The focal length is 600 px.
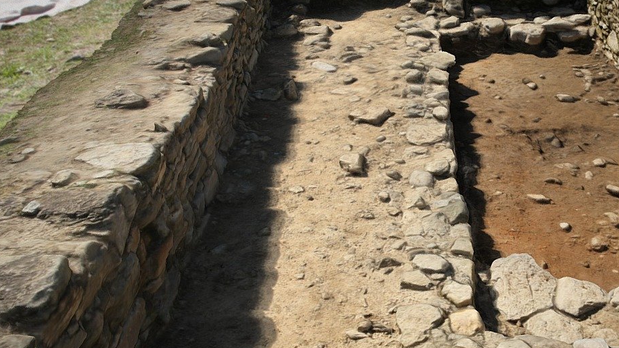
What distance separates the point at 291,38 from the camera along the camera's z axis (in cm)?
764

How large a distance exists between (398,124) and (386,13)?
11.2 feet

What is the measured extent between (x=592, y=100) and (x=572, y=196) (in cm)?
206

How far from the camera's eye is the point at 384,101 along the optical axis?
18.9ft

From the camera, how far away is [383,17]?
8119 millimetres

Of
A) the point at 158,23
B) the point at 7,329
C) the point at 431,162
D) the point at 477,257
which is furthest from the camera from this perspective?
the point at 158,23

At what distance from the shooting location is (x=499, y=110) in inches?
245

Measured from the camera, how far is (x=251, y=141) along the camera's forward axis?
539cm

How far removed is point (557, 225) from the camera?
14.6 ft

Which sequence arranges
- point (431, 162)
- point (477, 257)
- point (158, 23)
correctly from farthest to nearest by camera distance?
point (158, 23) → point (431, 162) → point (477, 257)

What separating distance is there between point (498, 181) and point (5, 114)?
434 cm

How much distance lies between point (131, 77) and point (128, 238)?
1.87 meters

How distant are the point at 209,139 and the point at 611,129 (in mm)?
3940

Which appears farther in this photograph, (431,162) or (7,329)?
(431,162)

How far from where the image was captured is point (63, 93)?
4512mm

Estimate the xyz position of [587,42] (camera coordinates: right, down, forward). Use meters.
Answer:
(3.64, -1.71, 7.59)

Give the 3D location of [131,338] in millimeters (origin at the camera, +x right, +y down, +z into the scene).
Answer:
(-876, 825, 3052)

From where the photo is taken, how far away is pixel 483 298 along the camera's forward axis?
346 centimetres

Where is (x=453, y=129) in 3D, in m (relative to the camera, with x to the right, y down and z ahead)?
(1.41, -0.43, 5.72)

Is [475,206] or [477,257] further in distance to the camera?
[475,206]

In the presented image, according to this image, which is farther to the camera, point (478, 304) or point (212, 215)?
point (212, 215)

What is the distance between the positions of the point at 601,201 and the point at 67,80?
432 cm

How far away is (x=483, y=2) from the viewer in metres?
8.61
